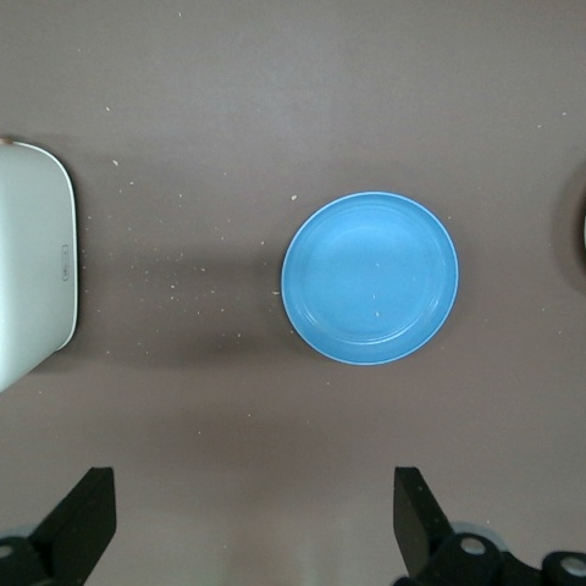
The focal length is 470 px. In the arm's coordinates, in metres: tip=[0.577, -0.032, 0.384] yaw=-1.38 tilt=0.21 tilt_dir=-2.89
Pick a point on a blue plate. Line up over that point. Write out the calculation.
Blue plate: pixel (370, 269)
Going straight down, the gripper lands at: (272, 252)
Error right in the image: about 0.113 m
Error up in the image: about -0.022 m
Image right, in the arm's axes = (cos(yaw), sin(yaw)) = (cos(-1.38), sin(-1.38)) = (0.190, -0.982)
Image up, in the arm's axes = (-sin(yaw), cos(yaw)) = (0.982, 0.190)
Move = error right * image right + error up * image up = 0.113 * (0.190, -0.982) + (-0.022) * (0.982, 0.190) = (0.000, -0.115) m
Target = tip + move = (0.577, -0.032) + (0.000, -0.115) = (0.577, -0.147) m
Length of the move = sqrt(0.000^2 + (-0.115)^2) = 0.115 m
Lined up before moving (within 0.02 m)? 0.115 >= 0.02, so no
